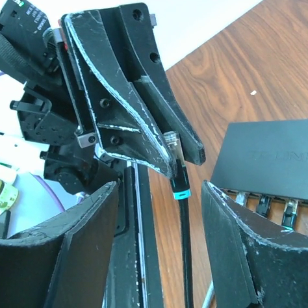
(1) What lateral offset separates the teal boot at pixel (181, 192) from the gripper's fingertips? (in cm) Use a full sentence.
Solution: To be in line with the teal boot at pixel (181, 192), the fingertips should slide 1.4 centimetres right.
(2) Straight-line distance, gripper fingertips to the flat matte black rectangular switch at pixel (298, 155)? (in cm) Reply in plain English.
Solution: Straight-line range from the fingertips to the flat matte black rectangular switch at pixel (298, 155): 20.3 centimetres.
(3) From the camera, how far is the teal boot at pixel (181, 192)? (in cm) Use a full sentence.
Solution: The camera sees the teal boot at pixel (181, 192) at a depth of 16.1 centimetres.
